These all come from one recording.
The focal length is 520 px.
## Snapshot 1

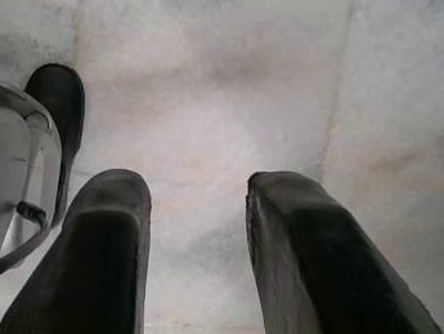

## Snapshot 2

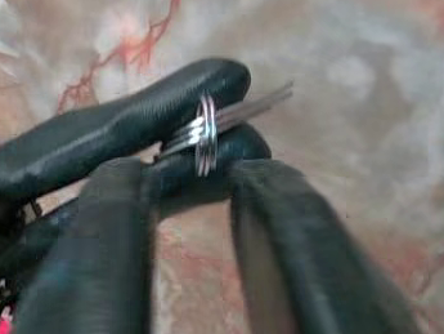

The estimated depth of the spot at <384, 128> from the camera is 302mm.
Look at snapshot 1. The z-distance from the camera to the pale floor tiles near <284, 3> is 619mm.
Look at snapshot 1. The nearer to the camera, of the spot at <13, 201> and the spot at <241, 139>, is the spot at <13, 201>.
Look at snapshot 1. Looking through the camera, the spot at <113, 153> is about 618mm away.
